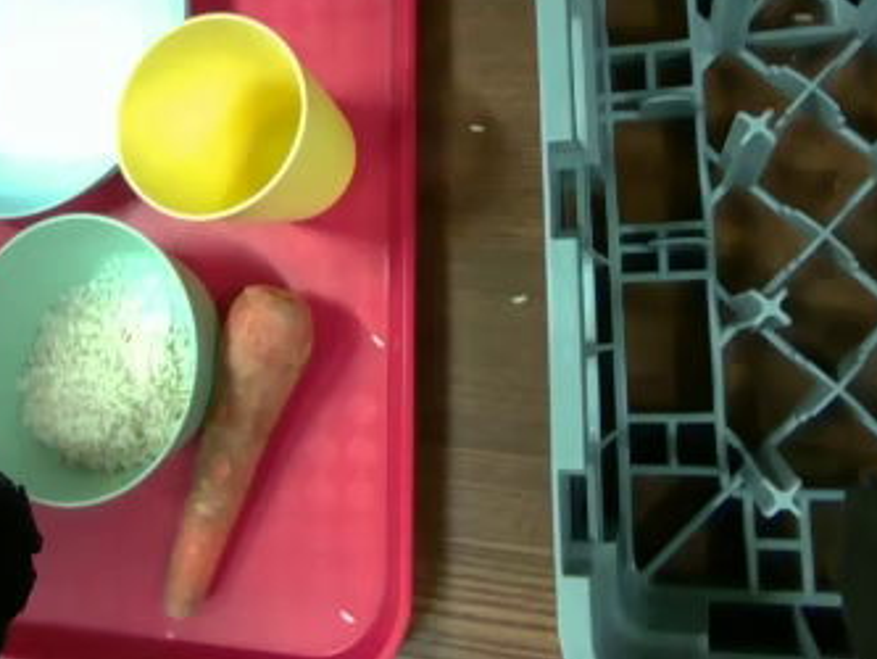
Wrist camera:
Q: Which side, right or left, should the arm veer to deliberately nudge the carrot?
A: left
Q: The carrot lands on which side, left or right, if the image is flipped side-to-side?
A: right
